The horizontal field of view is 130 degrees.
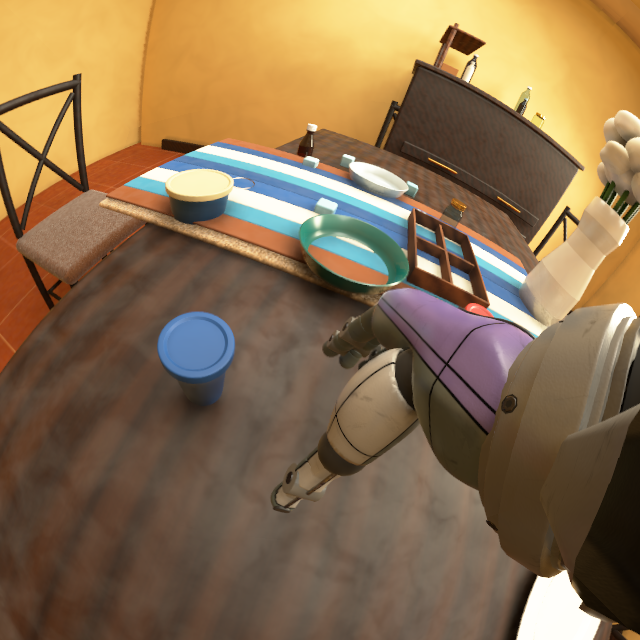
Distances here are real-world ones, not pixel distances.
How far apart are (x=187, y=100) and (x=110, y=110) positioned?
0.886m

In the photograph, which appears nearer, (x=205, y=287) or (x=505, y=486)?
(x=505, y=486)

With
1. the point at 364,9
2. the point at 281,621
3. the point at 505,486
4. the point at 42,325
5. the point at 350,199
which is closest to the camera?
the point at 505,486

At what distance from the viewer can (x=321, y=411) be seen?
0.255 m

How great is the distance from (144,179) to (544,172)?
2.075 metres

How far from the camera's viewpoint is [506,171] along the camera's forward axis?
1.338 m

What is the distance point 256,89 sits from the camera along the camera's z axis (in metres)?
1.860

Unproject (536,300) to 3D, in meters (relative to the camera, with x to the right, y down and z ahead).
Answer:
(0.444, -0.040, 0.457)

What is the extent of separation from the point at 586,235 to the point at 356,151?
82.8 cm

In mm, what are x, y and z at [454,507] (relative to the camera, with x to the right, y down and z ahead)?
(135, 188, 216)

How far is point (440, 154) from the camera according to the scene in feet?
4.672

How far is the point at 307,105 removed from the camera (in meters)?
1.905

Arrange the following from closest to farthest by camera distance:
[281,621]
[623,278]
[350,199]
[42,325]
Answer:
[281,621], [42,325], [350,199], [623,278]

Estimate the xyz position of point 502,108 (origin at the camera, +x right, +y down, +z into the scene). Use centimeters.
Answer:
(107.3, -124.4, 107.2)

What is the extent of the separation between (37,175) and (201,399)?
46.38 inches

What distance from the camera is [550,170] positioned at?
119.9 cm

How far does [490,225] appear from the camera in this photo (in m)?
0.835

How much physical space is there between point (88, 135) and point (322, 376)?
331.4 cm

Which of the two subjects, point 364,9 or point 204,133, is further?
point 204,133

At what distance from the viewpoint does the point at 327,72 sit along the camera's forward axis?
165.7 centimetres

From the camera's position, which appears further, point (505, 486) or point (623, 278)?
point (623, 278)

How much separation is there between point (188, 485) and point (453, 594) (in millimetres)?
264

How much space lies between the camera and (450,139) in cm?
133.5
